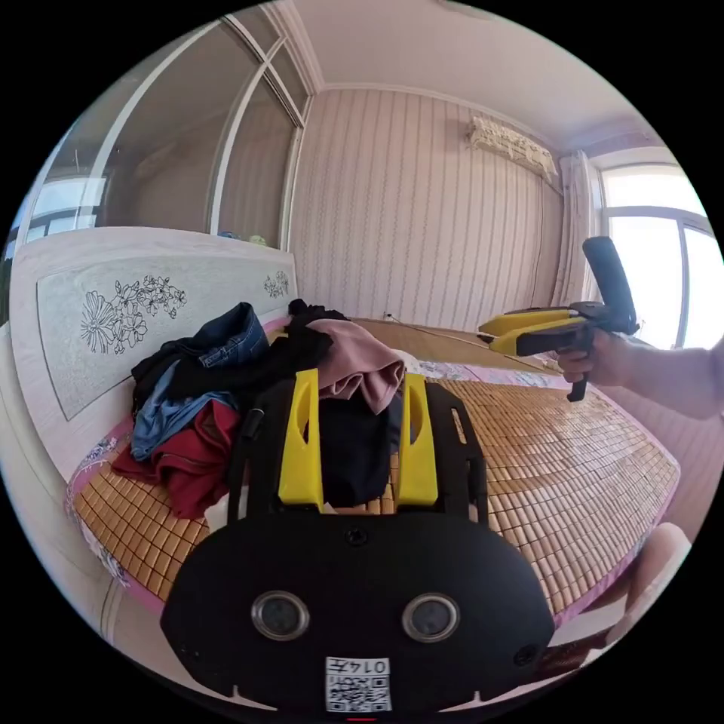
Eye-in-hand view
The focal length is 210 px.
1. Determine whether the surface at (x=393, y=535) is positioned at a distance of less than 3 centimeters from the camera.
no
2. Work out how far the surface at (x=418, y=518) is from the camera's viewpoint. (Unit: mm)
It's about 50 millimeters away.
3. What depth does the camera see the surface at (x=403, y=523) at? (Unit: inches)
1.9 inches or so.
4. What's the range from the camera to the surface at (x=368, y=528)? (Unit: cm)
Roughly 4.8 centimeters from the viewpoint.
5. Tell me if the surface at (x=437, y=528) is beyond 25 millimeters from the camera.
yes
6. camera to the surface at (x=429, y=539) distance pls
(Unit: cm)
That's 4.4 centimeters.
